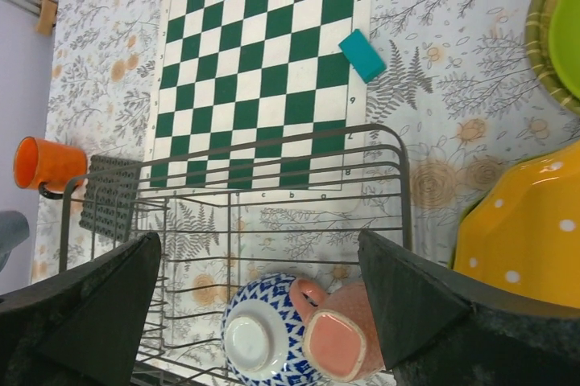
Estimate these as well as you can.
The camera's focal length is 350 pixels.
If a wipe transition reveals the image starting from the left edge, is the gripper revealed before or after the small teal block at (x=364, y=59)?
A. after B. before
B. before
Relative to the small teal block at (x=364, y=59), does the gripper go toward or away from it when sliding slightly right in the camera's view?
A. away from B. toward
B. toward
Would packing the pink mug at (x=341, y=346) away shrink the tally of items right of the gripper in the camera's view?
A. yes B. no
A. yes
